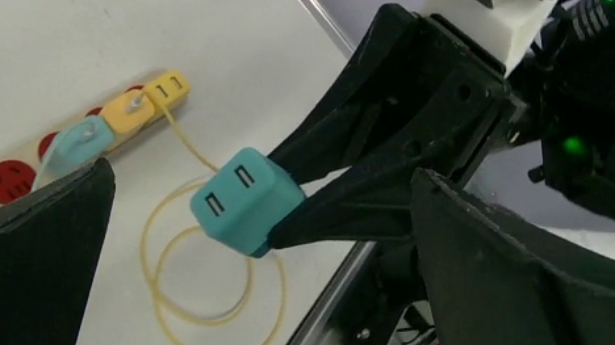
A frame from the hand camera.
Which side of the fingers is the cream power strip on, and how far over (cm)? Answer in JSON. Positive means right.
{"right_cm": -20.9}
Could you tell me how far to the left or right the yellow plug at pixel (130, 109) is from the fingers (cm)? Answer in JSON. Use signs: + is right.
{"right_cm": -11.8}
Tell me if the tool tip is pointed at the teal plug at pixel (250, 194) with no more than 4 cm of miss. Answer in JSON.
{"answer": false}
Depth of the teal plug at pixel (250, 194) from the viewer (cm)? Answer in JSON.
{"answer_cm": 22.4}
